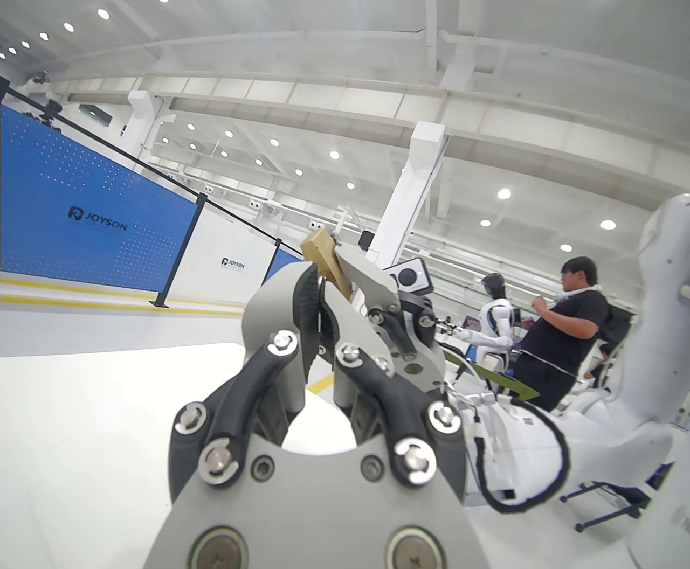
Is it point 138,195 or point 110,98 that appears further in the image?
point 110,98

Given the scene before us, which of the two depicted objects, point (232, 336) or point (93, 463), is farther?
point (232, 336)

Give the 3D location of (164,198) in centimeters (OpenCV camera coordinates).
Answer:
(-137.3, -75.8, 213.5)

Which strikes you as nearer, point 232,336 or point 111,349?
point 111,349

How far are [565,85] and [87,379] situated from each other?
475.3 cm

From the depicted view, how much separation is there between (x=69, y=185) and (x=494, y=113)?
468.9 cm

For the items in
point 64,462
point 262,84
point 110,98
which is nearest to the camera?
point 64,462

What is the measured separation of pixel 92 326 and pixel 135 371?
5.247 ft

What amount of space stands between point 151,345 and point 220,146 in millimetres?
7568

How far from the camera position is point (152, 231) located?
215.4cm

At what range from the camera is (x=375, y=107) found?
414.6 cm

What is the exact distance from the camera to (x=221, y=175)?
757.0cm

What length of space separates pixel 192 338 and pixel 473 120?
440.1 centimetres

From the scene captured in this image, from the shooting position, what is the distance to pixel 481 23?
2617 mm

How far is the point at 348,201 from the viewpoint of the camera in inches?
280.76

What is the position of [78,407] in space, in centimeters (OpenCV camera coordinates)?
(-33.9, 16.4, 32.6)

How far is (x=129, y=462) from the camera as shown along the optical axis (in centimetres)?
29.1

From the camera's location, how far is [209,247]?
2.75 m

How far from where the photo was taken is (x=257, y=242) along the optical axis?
3.38m

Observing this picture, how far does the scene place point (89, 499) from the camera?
228 mm

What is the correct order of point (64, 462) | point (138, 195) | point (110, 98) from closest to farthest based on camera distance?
1. point (64, 462)
2. point (138, 195)
3. point (110, 98)

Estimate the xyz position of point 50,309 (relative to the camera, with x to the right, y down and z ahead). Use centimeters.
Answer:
(-172.0, 13.5, 148.6)

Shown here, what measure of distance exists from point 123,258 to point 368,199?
6106 millimetres
